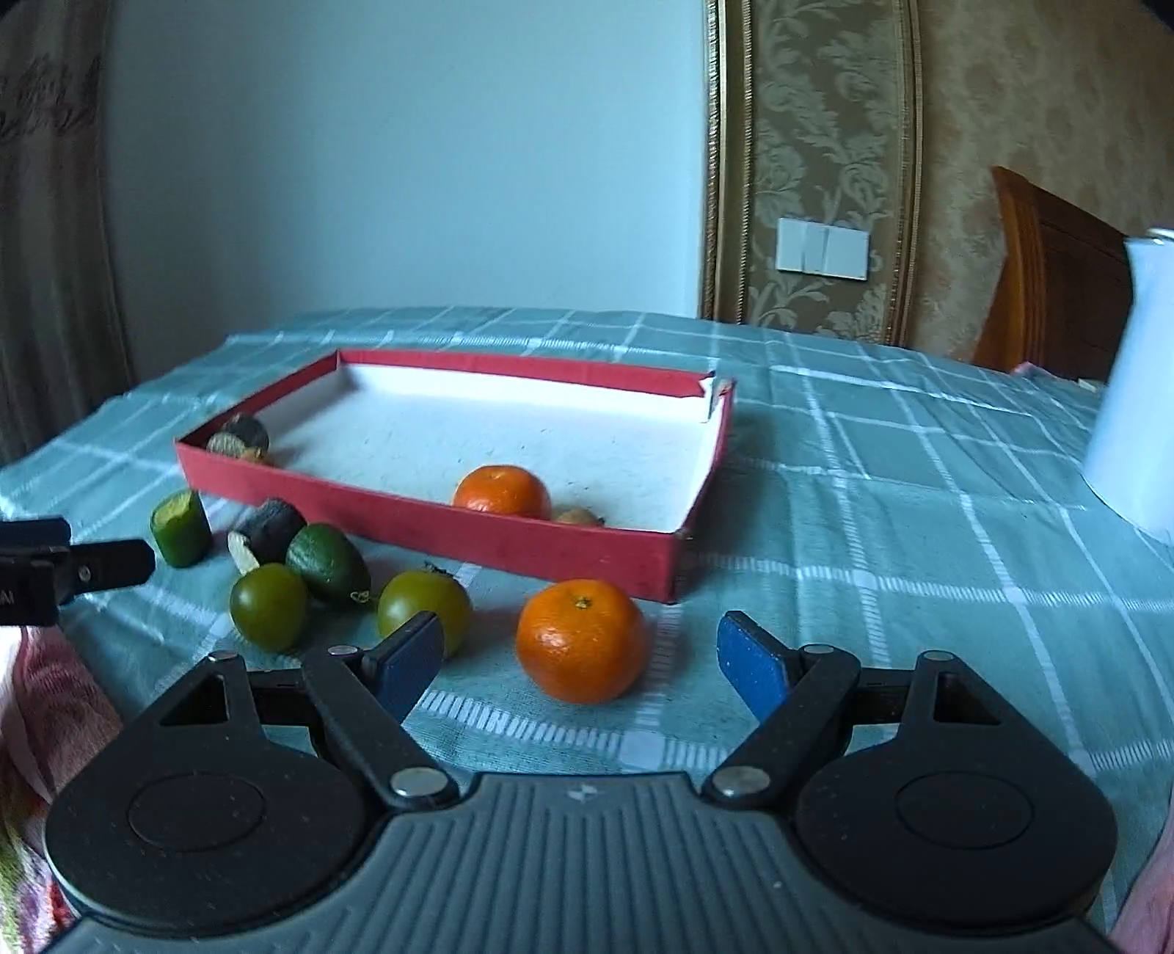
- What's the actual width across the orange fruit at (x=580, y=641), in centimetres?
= 4
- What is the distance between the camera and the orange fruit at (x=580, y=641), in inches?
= 6
